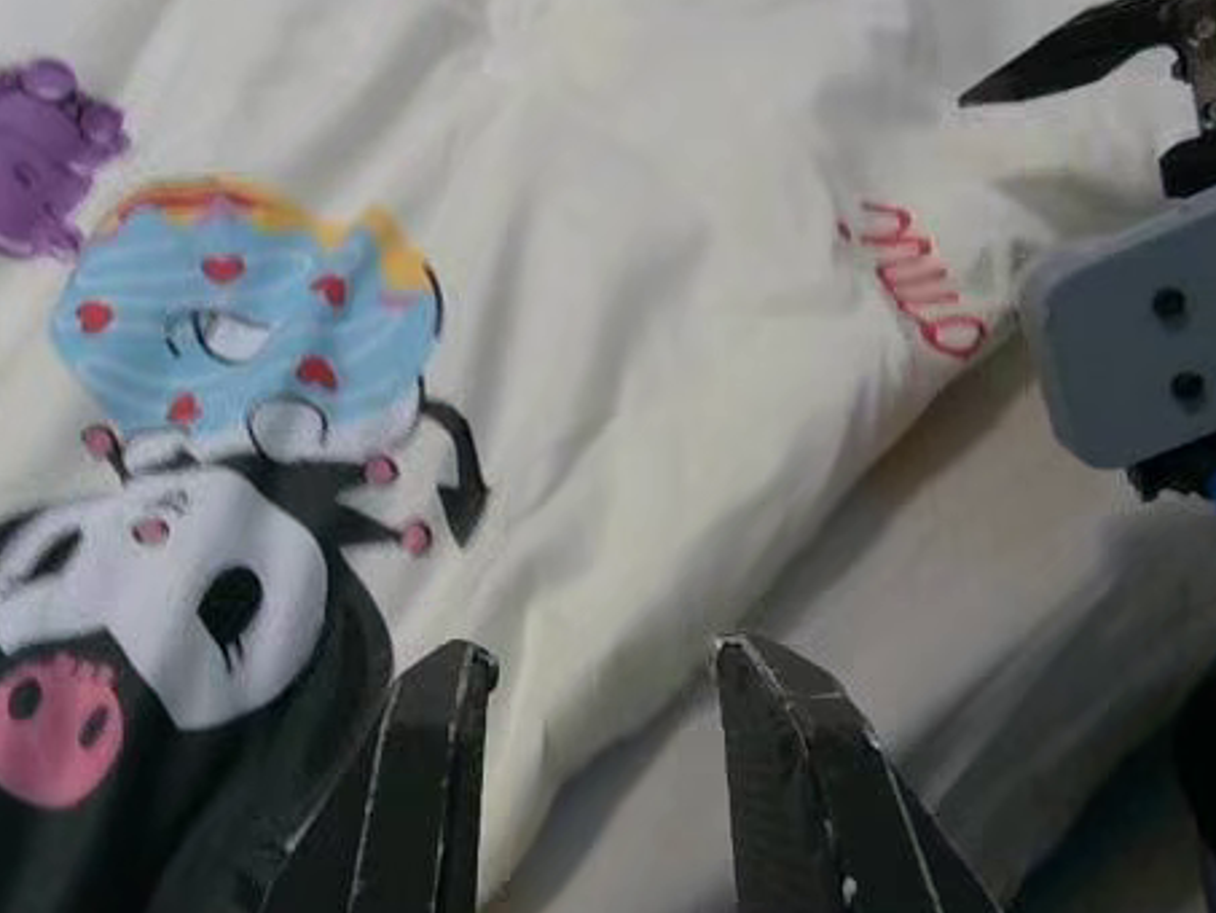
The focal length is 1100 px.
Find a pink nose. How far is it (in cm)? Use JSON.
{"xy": [46, 731], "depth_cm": 28.1}
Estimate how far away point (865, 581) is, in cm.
33.4
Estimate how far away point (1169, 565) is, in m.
0.363
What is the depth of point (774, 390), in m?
0.328
